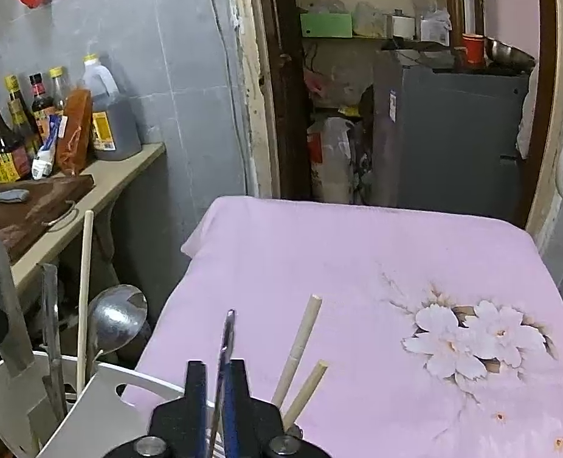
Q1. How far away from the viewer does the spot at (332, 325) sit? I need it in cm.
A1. 37.2

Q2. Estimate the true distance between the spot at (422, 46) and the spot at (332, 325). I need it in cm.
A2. 173.5

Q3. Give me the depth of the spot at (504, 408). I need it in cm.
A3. 27.2

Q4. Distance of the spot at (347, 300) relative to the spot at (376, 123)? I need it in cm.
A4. 123.5

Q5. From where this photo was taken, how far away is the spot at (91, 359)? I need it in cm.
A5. 19.2

